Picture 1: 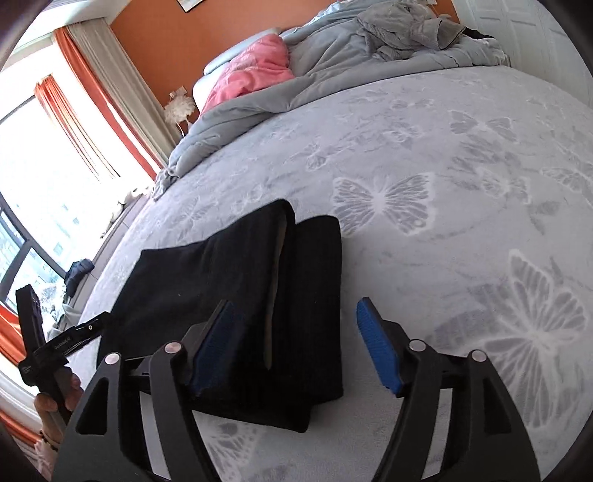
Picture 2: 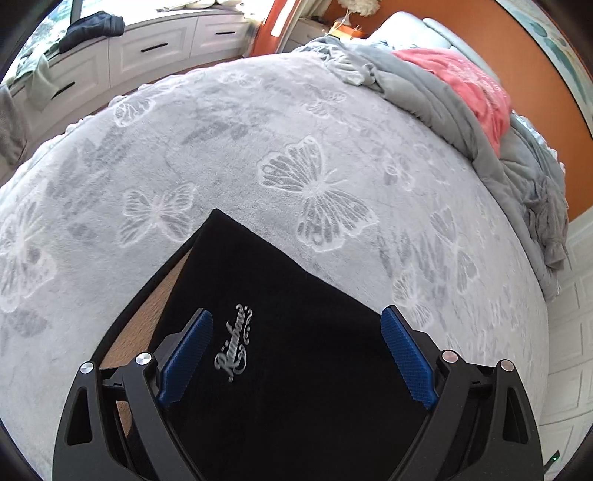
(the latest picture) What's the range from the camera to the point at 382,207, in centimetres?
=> Roughly 25.8 cm from the viewpoint.
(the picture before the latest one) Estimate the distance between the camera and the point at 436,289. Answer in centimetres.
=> The depth is 14.6 cm.
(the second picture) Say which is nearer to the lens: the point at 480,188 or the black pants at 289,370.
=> The black pants at 289,370.
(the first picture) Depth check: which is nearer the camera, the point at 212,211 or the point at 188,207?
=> Looks like the point at 212,211.
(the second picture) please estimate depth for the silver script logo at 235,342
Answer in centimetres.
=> It's about 13.3 cm away.
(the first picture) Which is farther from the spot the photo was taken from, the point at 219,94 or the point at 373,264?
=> The point at 219,94 is the farther one.
